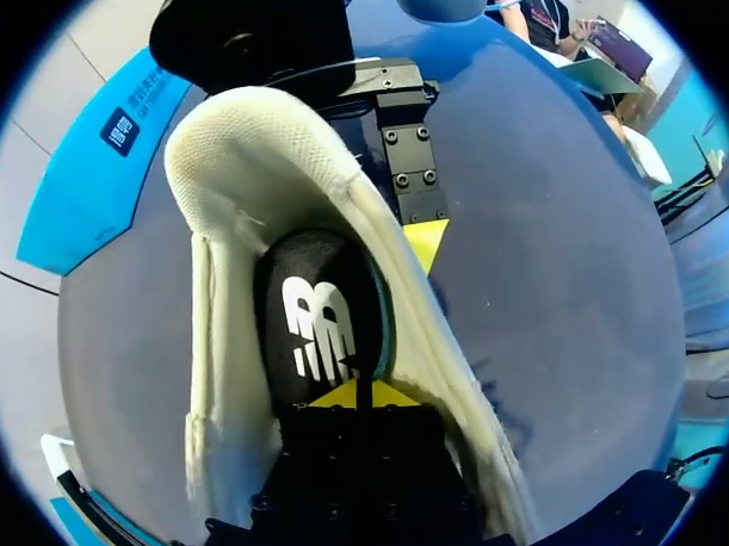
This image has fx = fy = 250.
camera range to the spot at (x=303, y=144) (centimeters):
5.3
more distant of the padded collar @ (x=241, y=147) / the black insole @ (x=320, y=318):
black insole
